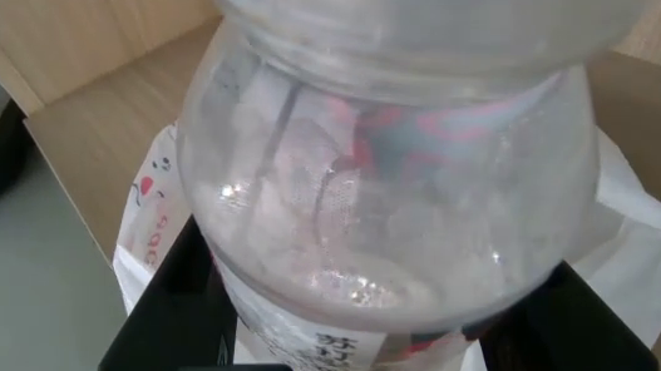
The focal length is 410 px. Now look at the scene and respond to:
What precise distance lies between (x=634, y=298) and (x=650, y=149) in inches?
8.78

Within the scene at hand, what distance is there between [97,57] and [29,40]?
70 millimetres

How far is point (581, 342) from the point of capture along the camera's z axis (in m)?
0.069

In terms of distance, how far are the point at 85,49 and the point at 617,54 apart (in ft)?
1.864

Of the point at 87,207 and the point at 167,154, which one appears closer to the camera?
the point at 167,154

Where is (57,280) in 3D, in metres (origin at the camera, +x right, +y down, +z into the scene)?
(-0.718, 0.248, 1.022)

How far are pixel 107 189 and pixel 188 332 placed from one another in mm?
337

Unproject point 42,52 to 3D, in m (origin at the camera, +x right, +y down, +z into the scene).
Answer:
(-0.320, -0.148, 0.432)

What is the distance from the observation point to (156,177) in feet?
0.814

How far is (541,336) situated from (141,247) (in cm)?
20.1

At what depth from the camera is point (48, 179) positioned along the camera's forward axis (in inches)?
49.94

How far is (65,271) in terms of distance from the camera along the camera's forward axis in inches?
40.88

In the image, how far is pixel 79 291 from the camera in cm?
99.9

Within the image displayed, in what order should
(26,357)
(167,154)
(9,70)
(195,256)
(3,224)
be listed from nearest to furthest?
(195,256) → (167,154) → (9,70) → (26,357) → (3,224)

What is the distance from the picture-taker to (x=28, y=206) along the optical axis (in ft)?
3.921

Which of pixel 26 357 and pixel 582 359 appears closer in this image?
pixel 582 359

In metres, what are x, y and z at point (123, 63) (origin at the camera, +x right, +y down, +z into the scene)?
(-0.260, -0.154, 0.497)

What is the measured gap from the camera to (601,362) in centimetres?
6.6

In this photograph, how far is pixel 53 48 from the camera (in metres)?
0.437

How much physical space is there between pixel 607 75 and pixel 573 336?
413 millimetres

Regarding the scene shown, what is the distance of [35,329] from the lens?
937 mm

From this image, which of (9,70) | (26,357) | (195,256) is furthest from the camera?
(26,357)

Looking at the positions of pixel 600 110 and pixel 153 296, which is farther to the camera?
pixel 600 110
